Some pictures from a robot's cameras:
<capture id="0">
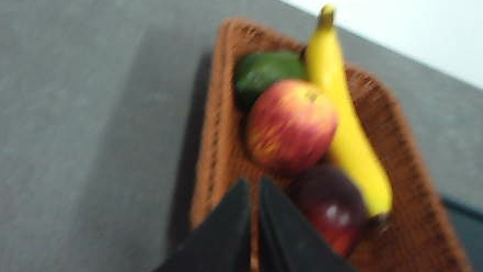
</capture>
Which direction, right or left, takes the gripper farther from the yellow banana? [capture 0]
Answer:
left
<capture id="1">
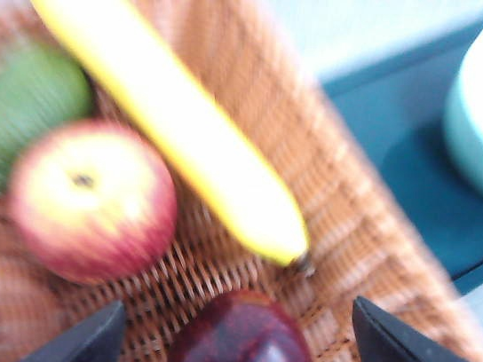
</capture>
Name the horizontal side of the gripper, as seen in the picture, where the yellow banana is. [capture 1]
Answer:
left
